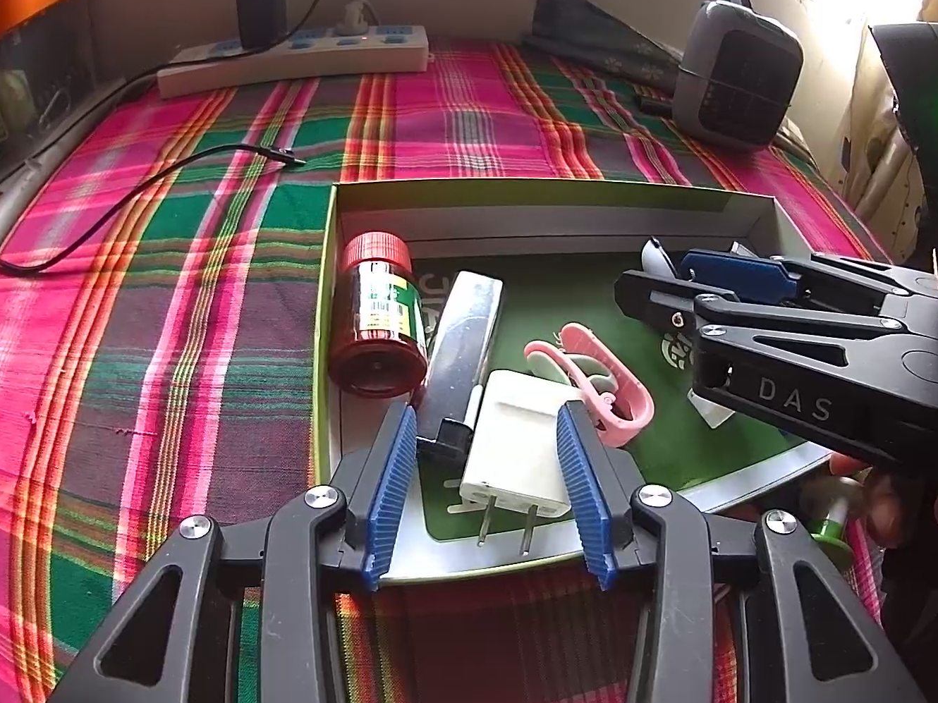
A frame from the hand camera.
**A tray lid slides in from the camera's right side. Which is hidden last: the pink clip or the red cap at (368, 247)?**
the red cap

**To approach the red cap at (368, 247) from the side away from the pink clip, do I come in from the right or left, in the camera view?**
left

